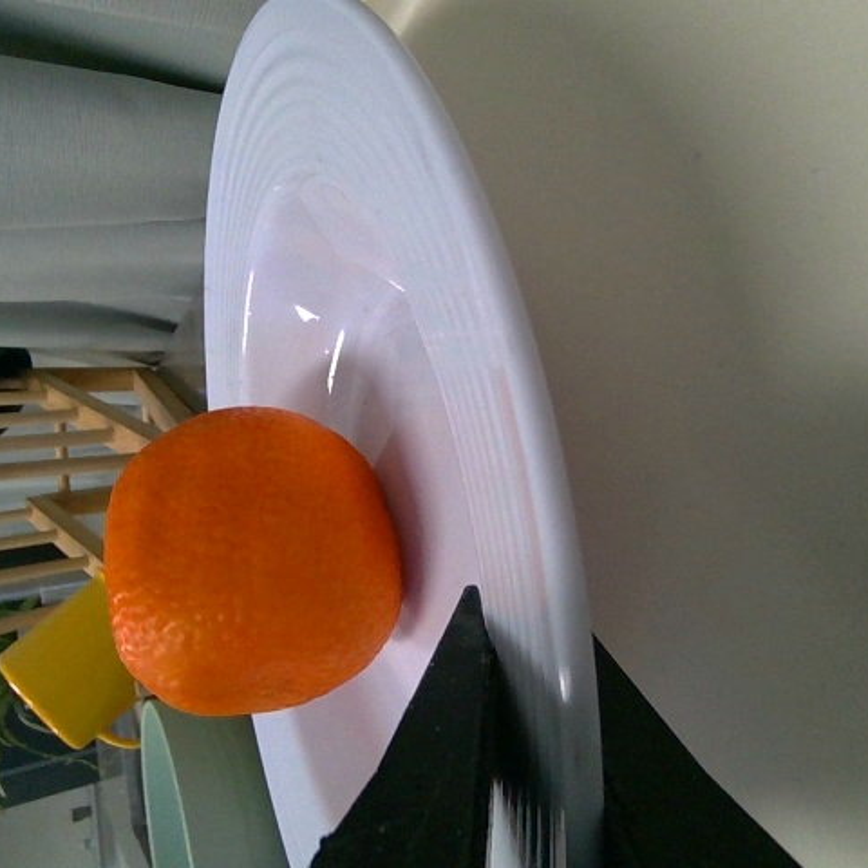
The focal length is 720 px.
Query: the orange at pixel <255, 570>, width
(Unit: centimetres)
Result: About 6.0 cm across.
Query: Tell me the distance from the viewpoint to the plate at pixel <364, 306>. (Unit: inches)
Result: 6.7 in from the camera.
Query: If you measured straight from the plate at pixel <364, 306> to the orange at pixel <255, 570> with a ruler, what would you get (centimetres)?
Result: Close to 6.7 cm.
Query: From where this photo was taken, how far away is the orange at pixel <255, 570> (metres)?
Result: I'd say 0.141 m.
